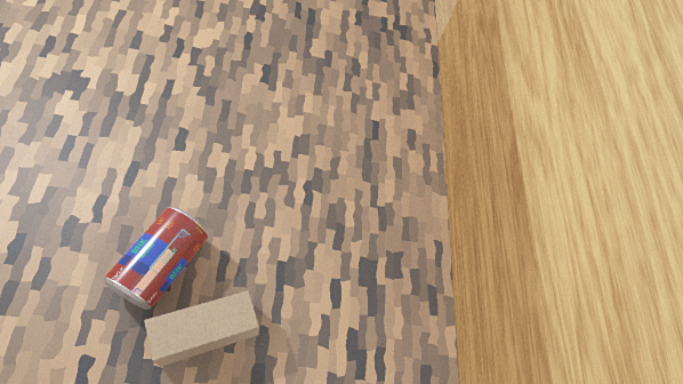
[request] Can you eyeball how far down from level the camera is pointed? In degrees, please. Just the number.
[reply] 58
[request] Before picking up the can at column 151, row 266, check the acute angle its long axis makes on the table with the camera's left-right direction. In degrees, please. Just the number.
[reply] 61
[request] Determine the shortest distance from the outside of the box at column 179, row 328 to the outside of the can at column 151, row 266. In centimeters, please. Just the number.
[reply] 2
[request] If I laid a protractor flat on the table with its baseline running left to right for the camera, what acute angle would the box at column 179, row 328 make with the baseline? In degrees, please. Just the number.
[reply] 20
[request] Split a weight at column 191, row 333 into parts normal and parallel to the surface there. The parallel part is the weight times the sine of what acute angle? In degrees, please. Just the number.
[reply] 0
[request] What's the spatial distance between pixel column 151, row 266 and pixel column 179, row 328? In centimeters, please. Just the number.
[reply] 8
